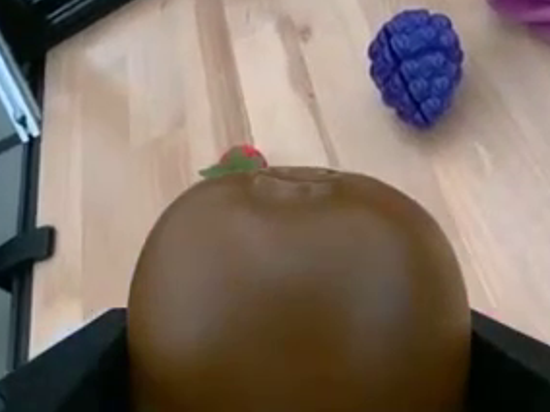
In the real scene, the brown kiwi at [295, 364] and the spot at [76, 105] are separated by 49.9 centimetres, point to point.
In the real scene, the spot at [421, 124] and the spot at [506, 190] are separated by 5.8 centimetres, point to point.
In the real scene, the spot at [390, 43] and the spot at [64, 293] are separated by 26.4 centimetres, point to point.
In the real scene, the spot at [126, 51] and the spot at [210, 84] are separated by 11.7 centimetres, point to point.
The spot at [76, 105] appears at a camera distance of 53.7 centimetres.
The range from the camera to the brown kiwi at [295, 364] is 8.2 centimetres.
The estimated depth of the spot at [126, 51] from the camera is 54.4 centimetres.
Of the spot at [506, 190] and the spot at [210, 84], the one with the larger depth is the spot at [210, 84].
